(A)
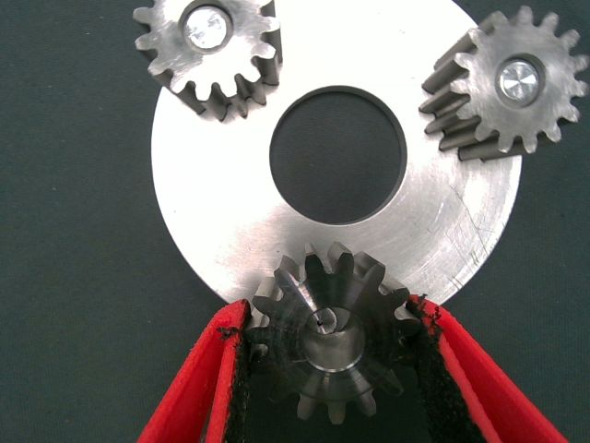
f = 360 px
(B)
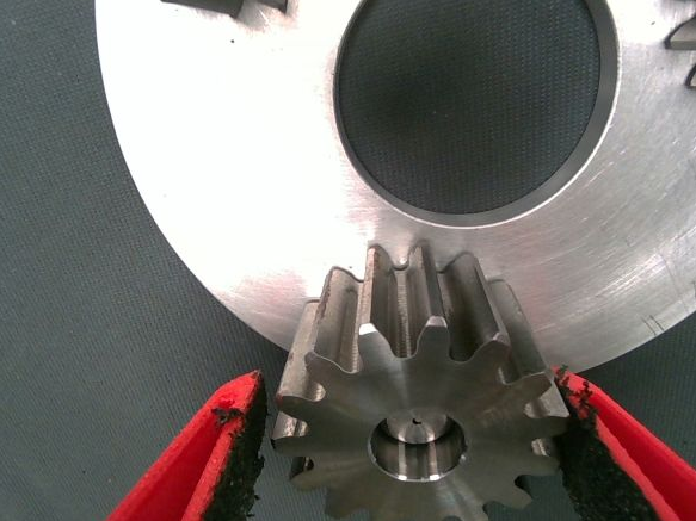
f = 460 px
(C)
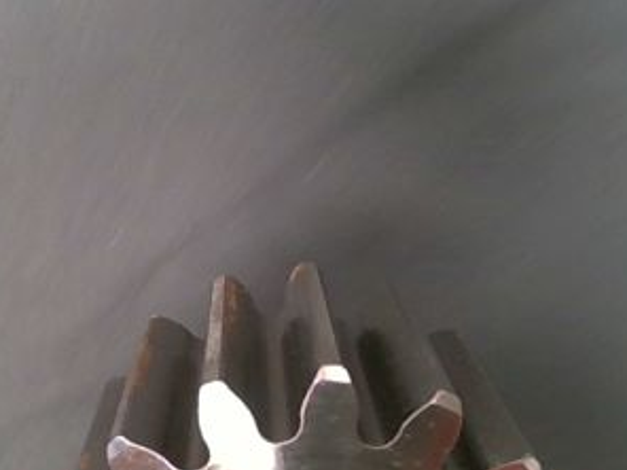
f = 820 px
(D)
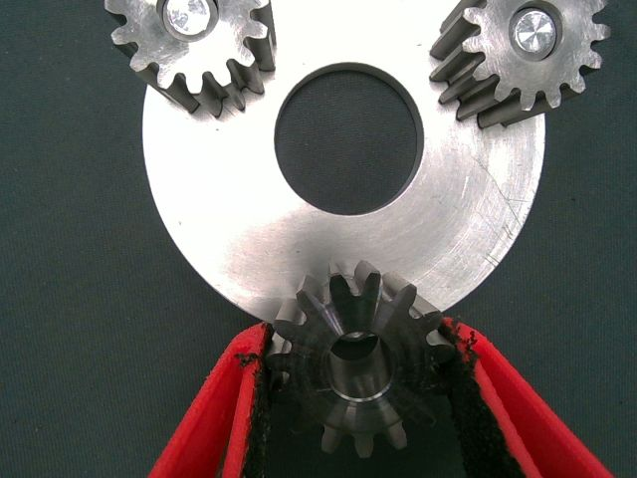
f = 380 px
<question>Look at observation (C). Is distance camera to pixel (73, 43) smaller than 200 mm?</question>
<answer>Yes</answer>
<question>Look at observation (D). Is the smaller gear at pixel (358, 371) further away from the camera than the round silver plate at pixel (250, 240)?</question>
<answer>No</answer>
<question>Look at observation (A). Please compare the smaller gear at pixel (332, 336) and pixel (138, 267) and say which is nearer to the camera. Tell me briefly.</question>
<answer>Closer: the smaller gear at pixel (332, 336)</answer>
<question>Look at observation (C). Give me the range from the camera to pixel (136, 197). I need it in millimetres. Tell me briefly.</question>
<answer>141 mm.</answer>
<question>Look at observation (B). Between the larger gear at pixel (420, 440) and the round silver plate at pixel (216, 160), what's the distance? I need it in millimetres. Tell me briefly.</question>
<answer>About 68 mm apart.</answer>
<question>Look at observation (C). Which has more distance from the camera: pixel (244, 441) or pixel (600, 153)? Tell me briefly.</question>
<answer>Pixel (600, 153), I'd say.</answer>
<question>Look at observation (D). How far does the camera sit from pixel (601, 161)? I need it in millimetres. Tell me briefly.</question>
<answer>147 mm, roughly.</answer>
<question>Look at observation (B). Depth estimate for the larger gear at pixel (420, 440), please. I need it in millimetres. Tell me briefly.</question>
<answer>I'd estimate 86 mm.</answer>
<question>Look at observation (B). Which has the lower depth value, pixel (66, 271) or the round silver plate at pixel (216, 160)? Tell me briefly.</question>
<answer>the round silver plate at pixel (216, 160)</answer>
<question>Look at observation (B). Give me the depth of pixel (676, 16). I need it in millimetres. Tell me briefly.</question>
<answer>Looks like 76 mm.</answer>
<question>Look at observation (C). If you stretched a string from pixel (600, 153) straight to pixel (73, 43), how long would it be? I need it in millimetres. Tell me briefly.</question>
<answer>About 90 mm.</answer>
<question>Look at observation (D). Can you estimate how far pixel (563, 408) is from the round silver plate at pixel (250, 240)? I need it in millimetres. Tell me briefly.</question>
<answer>About 141 mm apart.</answer>
